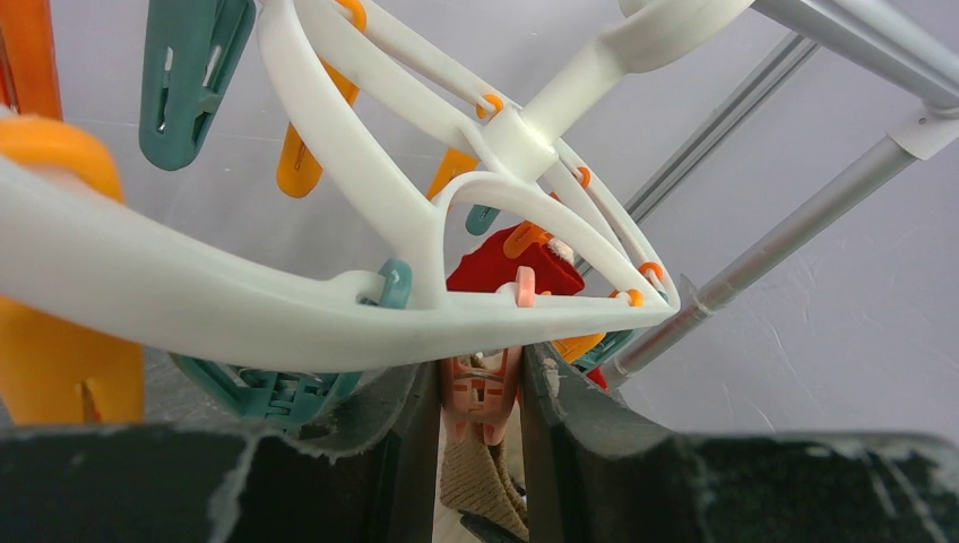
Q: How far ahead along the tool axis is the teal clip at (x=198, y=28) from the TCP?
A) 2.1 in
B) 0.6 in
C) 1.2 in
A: A) 2.1 in
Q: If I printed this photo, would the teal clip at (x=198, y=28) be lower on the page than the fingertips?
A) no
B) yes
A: A) no
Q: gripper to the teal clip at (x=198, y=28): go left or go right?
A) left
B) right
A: A) left
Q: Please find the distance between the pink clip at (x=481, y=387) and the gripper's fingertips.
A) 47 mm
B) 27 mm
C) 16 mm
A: B) 27 mm
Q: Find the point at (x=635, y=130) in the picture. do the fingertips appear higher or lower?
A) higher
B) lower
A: B) lower
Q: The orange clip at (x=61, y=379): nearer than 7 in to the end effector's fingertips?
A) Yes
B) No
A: A) Yes
